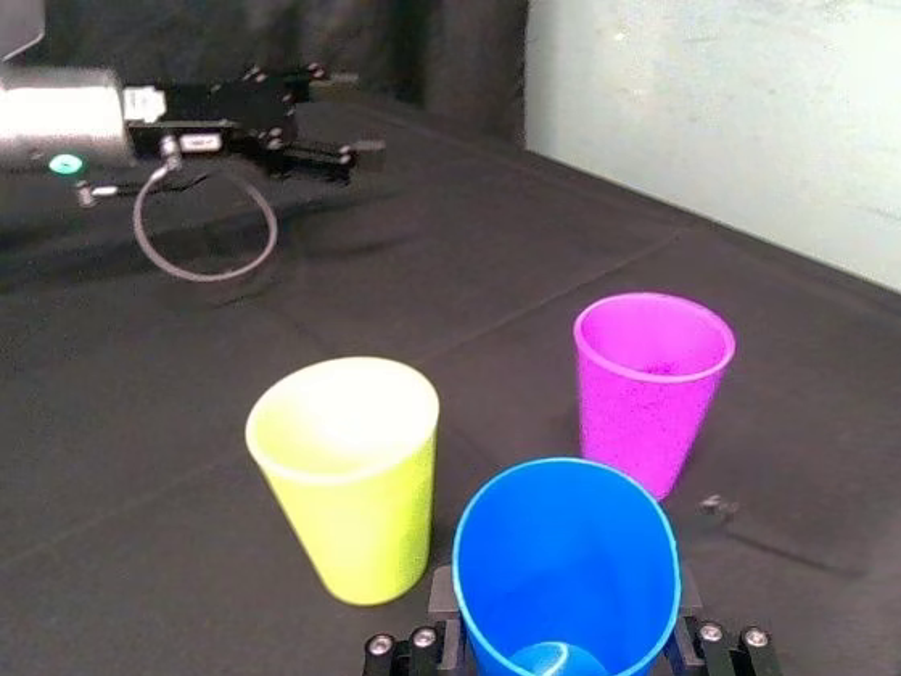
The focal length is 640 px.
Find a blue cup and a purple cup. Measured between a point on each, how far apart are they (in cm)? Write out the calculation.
Blue cup: at (563, 588), depth ≈ 19.4 cm
Purple cup: at (652, 388), depth ≈ 23.6 cm
Difference in the image plane ≈ 7.1 cm
Depth difference = 23.6 − 19.4 = 4.2 cm
Straight-line distance = √(difference in the image plane² + depth difference²) = √(7.1² + 4.2²) = 8.2 cm
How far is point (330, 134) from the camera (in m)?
0.709
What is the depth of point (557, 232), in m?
0.522
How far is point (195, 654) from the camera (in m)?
0.233
